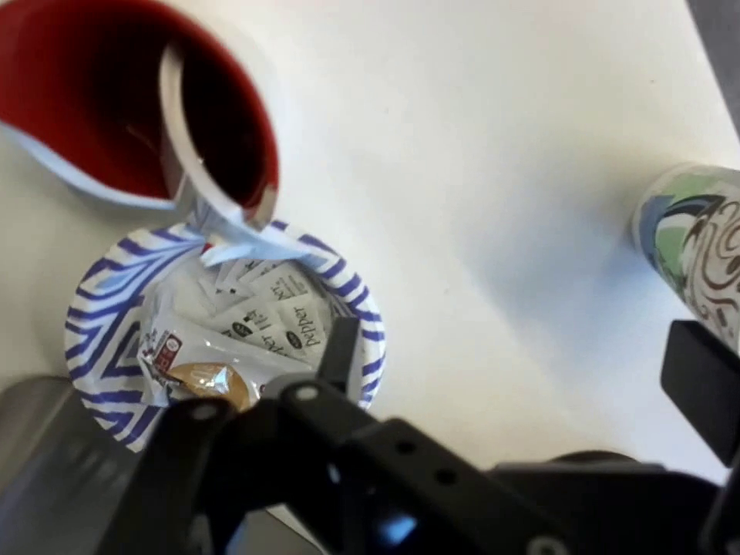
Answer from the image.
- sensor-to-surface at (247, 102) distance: 157mm
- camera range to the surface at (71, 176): 213mm
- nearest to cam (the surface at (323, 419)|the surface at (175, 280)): The surface at (323, 419)
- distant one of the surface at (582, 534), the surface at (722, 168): The surface at (722, 168)
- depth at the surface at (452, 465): 86mm
